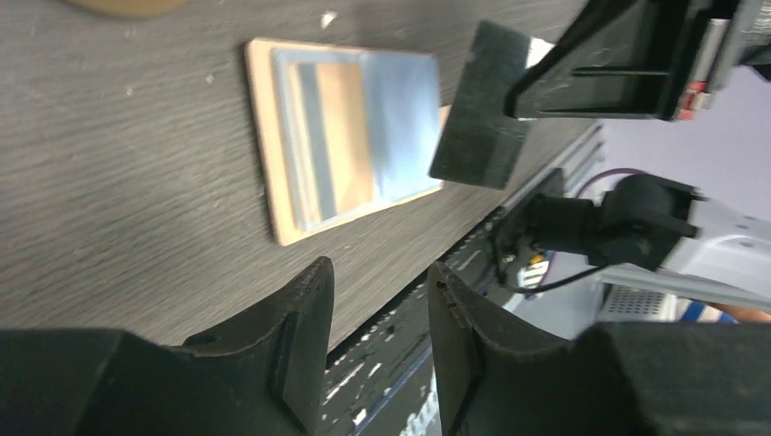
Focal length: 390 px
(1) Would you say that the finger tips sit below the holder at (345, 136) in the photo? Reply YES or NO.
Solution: YES.
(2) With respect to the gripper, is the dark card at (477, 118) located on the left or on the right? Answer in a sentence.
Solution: With the gripper as reference, the dark card at (477, 118) sits to the right.
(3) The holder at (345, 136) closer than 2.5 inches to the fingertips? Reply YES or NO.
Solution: NO
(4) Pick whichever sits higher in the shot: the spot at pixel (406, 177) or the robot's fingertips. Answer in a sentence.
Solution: The spot at pixel (406, 177) is higher in the shot.
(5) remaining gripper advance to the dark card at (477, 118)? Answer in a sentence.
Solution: The remaining forward travel before the fingers are even with the dark card at (477, 118) is 9.7 centimeters.
